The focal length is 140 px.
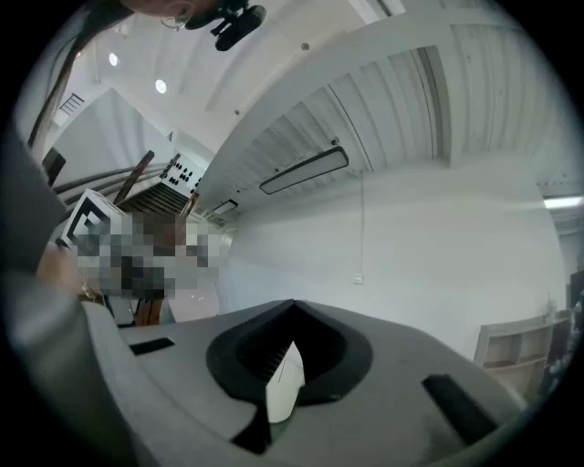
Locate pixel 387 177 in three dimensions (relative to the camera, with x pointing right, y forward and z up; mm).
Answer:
(1085, 1338, 611)

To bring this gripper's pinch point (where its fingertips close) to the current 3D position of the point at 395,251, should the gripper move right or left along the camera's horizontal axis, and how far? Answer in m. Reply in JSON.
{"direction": "right", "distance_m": 0.883}

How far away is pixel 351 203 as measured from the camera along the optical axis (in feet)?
5.027

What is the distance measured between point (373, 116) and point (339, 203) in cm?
102.8

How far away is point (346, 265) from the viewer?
1257 millimetres

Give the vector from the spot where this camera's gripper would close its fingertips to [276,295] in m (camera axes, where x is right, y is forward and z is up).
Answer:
(-0.197, 1.551, -0.776)

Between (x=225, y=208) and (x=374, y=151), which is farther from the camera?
(x=225, y=208)

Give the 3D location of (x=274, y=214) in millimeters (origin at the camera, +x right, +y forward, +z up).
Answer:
(-358, 2605, 302)

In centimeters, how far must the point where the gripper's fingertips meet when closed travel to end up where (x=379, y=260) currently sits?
124.5

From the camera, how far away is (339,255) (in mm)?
1351

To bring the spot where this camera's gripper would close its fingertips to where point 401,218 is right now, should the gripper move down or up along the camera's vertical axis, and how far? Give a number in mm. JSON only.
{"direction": "up", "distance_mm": 165}

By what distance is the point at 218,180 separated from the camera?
2509 mm

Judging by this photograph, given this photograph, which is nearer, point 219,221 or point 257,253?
point 257,253

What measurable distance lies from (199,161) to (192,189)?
5.117ft

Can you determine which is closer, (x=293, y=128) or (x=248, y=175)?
(x=293, y=128)

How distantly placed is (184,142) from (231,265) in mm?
4897

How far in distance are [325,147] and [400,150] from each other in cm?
84.1

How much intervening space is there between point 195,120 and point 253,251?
4318 millimetres

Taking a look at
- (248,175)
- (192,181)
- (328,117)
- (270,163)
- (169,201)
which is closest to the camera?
(328,117)

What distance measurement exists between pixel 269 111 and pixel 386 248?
1.576 meters

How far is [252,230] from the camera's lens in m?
2.946

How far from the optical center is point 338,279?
4.080 feet

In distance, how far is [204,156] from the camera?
4.384m

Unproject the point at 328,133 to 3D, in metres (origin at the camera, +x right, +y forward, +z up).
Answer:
(0.373, 1.257, 1.029)

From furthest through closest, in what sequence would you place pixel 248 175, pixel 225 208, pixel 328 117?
1. pixel 225 208
2. pixel 248 175
3. pixel 328 117

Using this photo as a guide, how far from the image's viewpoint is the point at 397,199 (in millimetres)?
1167

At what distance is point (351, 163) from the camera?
60.06 inches
